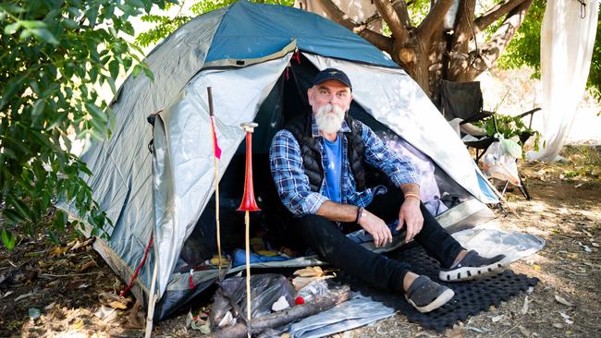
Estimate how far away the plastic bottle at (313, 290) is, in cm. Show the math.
Edges: (294, 299), (328, 282)
True size ≈ 19.5 cm
Size in pixels = √((328 − 294)² + (299 − 282)²) = 38 px
Focal length ≈ 560 px
Distance from the camera = focal length × true size / size in pixels = 560 × 19.5 / 38 = 287.4 cm
